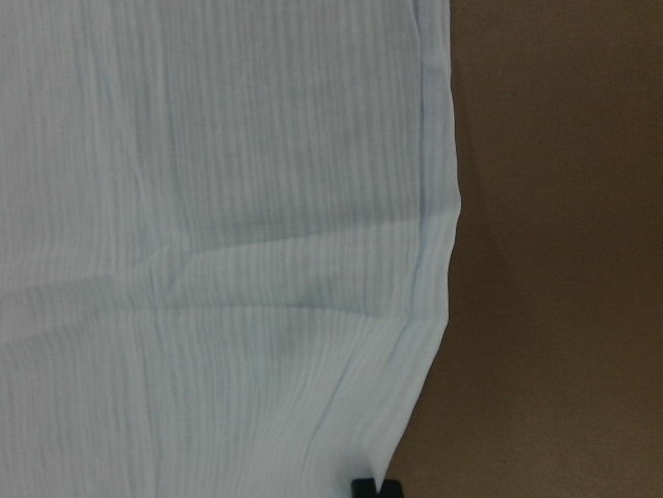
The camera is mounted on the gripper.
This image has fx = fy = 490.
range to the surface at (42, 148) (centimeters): 24
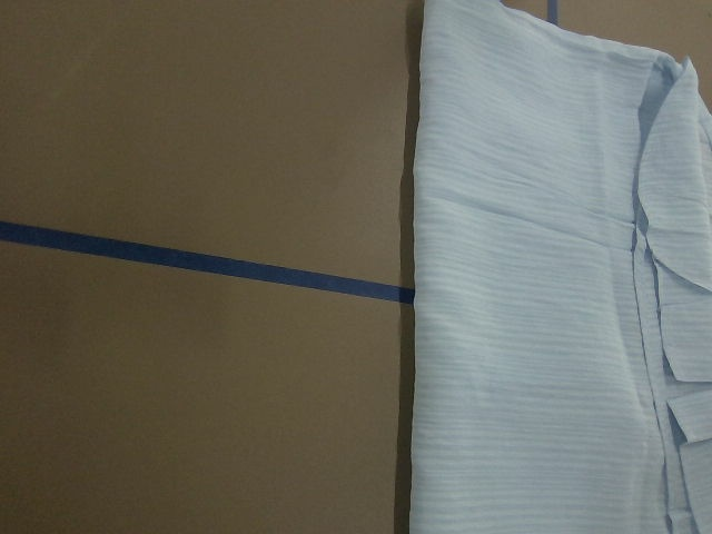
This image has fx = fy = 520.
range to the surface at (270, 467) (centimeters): 28
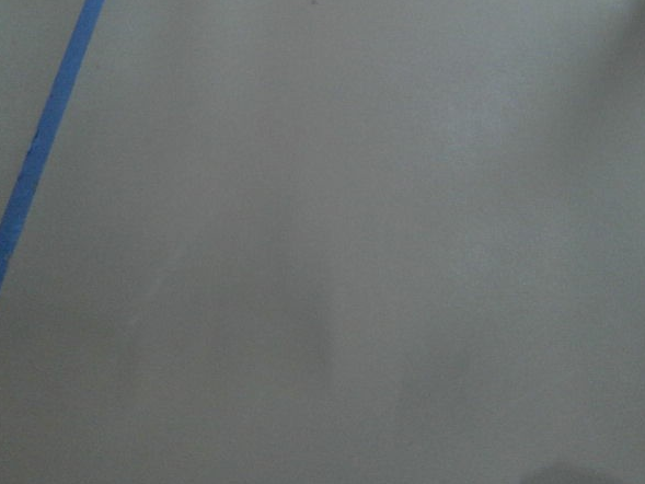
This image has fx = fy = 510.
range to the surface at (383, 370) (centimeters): 24
